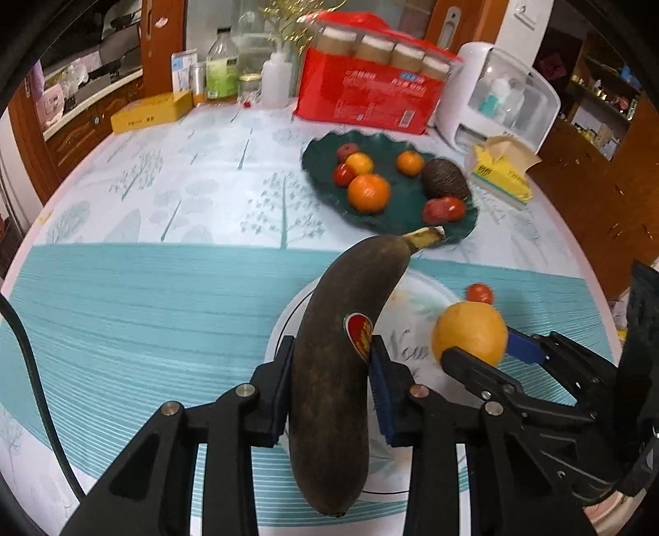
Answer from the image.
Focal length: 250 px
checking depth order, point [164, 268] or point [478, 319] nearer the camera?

point [478, 319]

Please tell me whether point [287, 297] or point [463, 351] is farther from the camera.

point [287, 297]

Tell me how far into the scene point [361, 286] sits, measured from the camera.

4.4 inches

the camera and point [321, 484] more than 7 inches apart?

no

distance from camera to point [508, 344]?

5.8 inches

